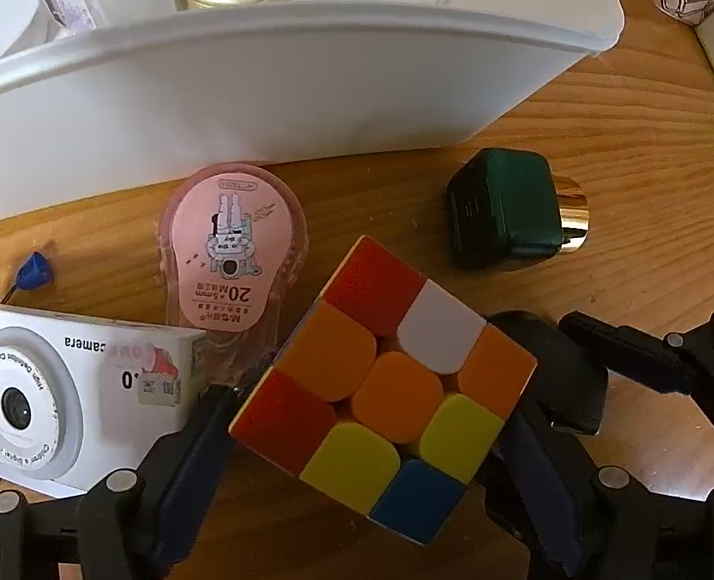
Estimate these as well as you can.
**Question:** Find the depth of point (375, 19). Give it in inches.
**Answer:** 2.7 in

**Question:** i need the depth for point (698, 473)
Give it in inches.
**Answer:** 7.0 in

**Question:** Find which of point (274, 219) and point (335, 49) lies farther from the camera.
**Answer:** Point (274, 219)

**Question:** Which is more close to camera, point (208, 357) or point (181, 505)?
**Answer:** Point (181, 505)

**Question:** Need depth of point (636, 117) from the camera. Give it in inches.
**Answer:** 7.8 in

